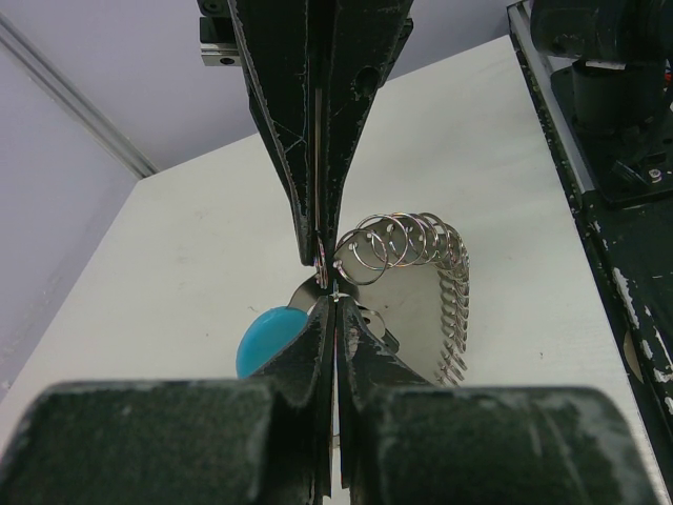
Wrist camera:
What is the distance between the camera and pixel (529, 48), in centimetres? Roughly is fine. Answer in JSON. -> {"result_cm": 49}
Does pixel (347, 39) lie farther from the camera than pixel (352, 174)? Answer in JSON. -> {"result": false}
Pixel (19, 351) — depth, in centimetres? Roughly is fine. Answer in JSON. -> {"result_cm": 58}
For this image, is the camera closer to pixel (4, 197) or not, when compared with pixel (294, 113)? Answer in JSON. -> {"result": false}
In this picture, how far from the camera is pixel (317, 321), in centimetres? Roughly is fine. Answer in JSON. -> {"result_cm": 12}
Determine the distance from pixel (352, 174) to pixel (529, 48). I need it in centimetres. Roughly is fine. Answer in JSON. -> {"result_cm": 26}
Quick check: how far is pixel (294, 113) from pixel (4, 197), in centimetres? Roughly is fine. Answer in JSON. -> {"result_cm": 69}
